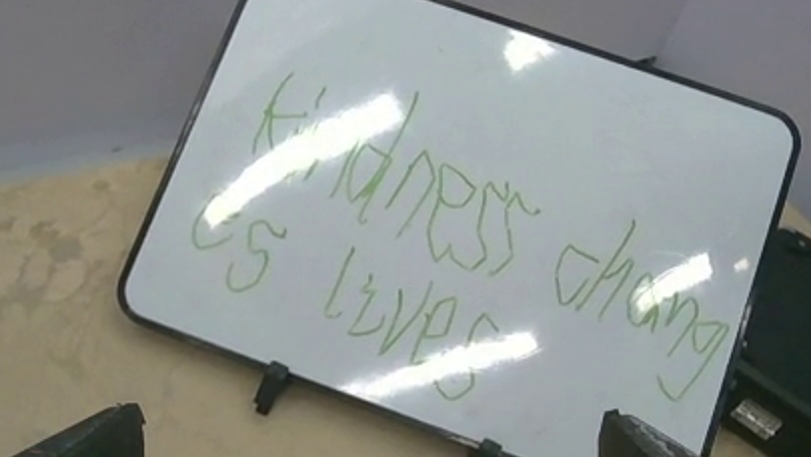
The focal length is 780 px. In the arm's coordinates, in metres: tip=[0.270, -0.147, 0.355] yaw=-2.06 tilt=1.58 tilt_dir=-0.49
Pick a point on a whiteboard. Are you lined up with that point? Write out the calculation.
Whiteboard: at (491, 229)
Where the gripper would land if it went straight down: below the picture
Offset right in the picture ≈ 0.108 m
Offset up in the picture ≈ 0.317 m
Picture right, in the arm's axes = (cos(yaw), sin(yaw)) = (cos(-2.06), sin(-2.06)) = (-0.470, -0.883)
Picture up, in the arm's axes = (-sin(yaw), cos(yaw)) = (0.883, -0.470)
Move = offset right × picture right + offset up × picture up = 0.108 × (-0.470, -0.883) + 0.317 × (0.883, -0.470) = (0.229, -0.244) m
Goal = tip + move = (0.270, -0.147) + (0.229, -0.244) = (0.499, -0.391) m
Length of the move = √(0.229² + (-0.244)²) = 0.335 m
Lined up (within 0.02 m)? 0.335 ≥ 0.02, so no
